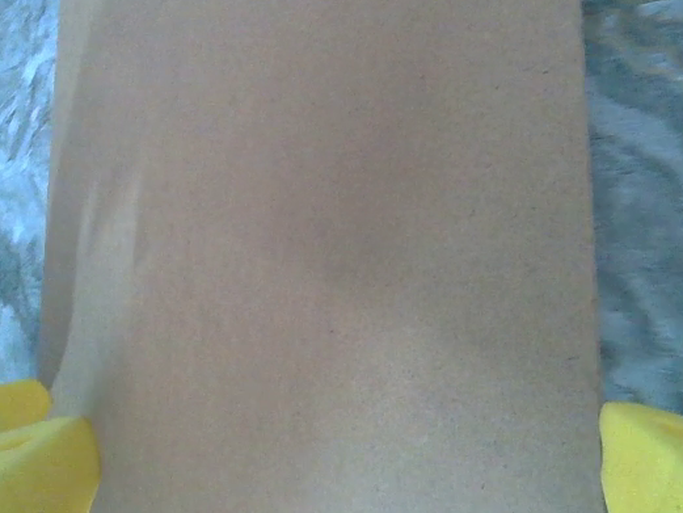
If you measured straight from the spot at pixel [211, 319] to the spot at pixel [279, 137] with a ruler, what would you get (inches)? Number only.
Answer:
3.3
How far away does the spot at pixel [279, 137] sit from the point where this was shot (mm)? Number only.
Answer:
213
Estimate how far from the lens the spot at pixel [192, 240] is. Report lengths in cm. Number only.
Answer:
23.4
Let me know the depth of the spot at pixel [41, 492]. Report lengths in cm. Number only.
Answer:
7.8
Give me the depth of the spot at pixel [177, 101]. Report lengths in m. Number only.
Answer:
0.245
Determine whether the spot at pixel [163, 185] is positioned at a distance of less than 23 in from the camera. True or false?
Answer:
true
